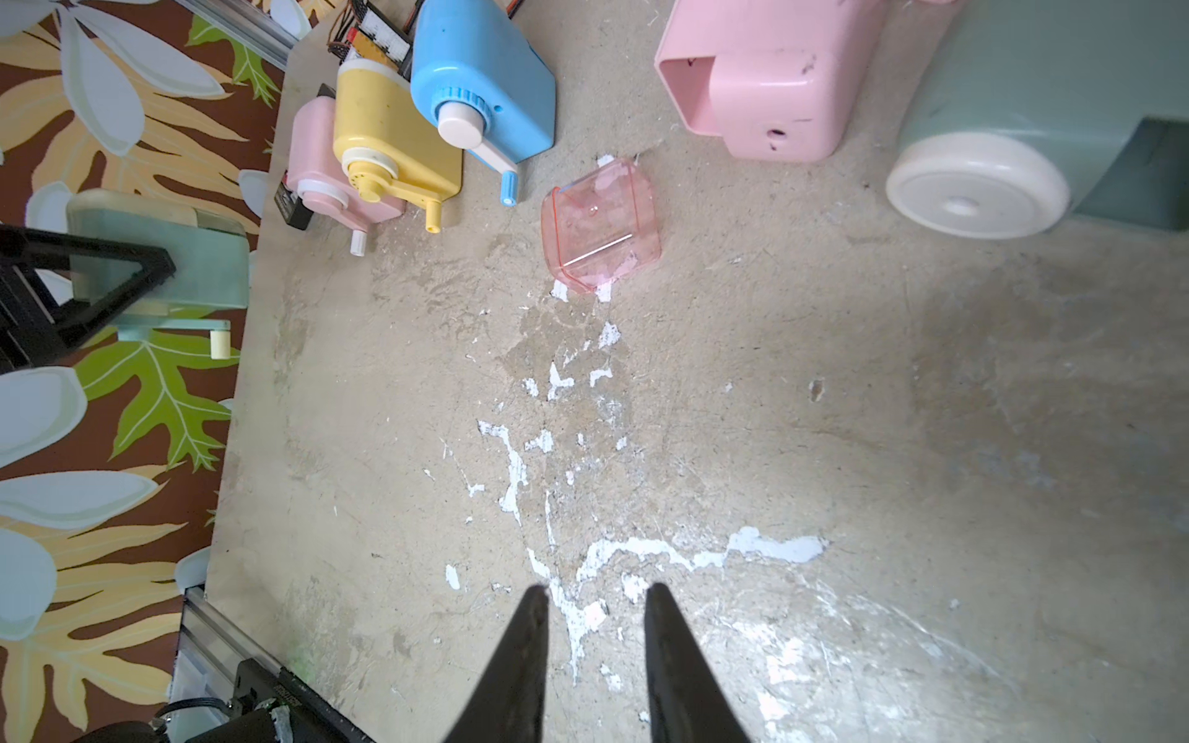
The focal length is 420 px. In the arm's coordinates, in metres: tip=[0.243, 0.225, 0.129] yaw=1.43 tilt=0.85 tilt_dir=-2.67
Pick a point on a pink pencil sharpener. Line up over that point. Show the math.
Pink pencil sharpener: at (316, 179)
Going straight down, the gripper lands at: (735, 533)
Error right in the image ≈ -0.284 m
Error up in the image ≈ 0.228 m
Image right, in the arm's axes = (cos(yaw), sin(yaw)) = (cos(1.43), sin(1.43)) = (0.140, 0.990)
Image up, in the arm's axes = (-sin(yaw), cos(yaw)) = (-0.990, 0.140)
Move = error right * image right + error up * image up = -0.284 * (0.140, 0.990) + 0.228 * (-0.990, 0.140) = (-0.265, -0.249) m
Target = tip + move = (0.243, 0.225) + (-0.265, -0.249) = (-0.022, -0.024) m
Length of the move = sqrt((-0.265)^2 + (-0.249)^2) = 0.364 m
Lined up already (within 0.02 m)? 0.364 >= 0.02, so no
